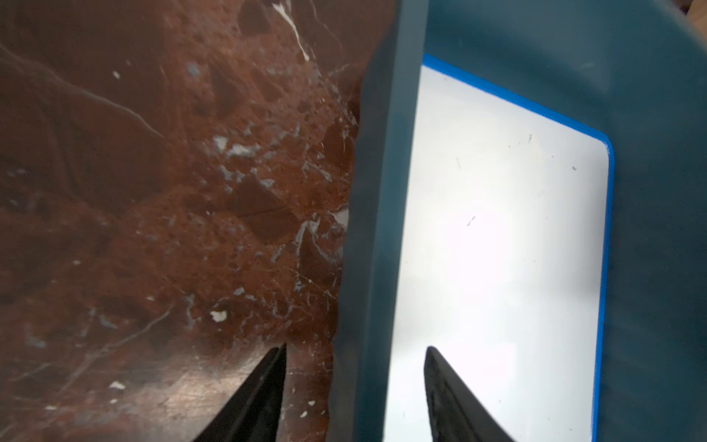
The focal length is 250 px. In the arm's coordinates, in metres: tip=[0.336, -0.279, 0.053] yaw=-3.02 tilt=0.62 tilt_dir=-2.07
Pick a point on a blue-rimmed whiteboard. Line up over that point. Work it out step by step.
Blue-rimmed whiteboard: at (502, 283)
Where the gripper would land: (324, 323)
Gap right in the picture: about 0.102 m
Gap up in the picture: about 0.016 m
Picture right, in the arm's axes = (cos(yaw), sin(yaw)) = (cos(-3.02), sin(-3.02)) = (-0.993, -0.121)
Picture up, in the arm's axes = (-sin(yaw), cos(yaw)) = (0.121, -0.993)
Move = gap right * picture right + gap up * picture up = 0.102 * (-0.993, -0.121) + 0.016 * (0.121, -0.993) = (-0.099, -0.028) m
New position = tip + move = (0.336, -0.279) + (-0.099, -0.028) = (0.237, -0.307) m
Distance to move = sqrt((-0.099)^2 + (-0.028)^2) = 0.103 m
Lined up to begin with (within 0.02 m)? 0.103 >= 0.02, so no
